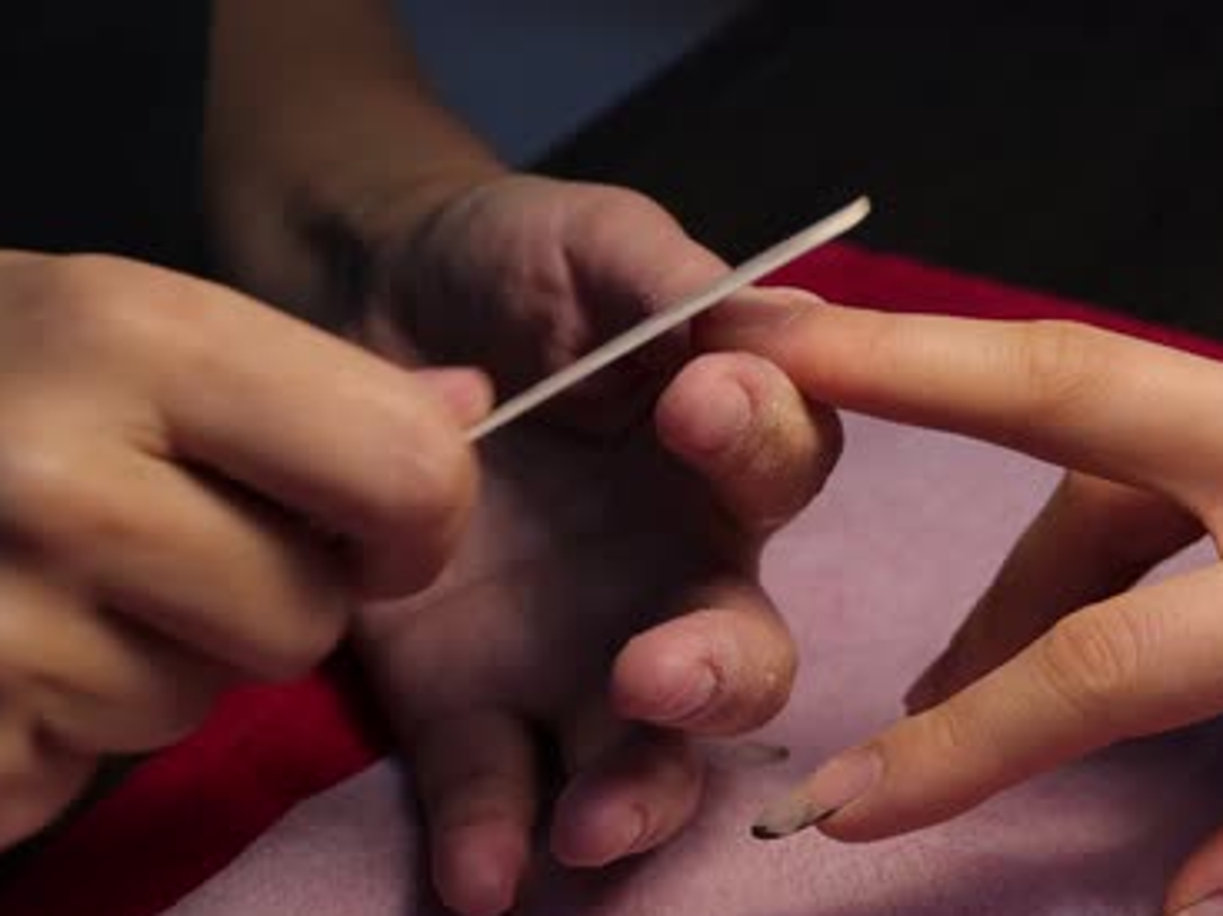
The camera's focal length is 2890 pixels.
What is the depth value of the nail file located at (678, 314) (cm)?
44.8 centimeters
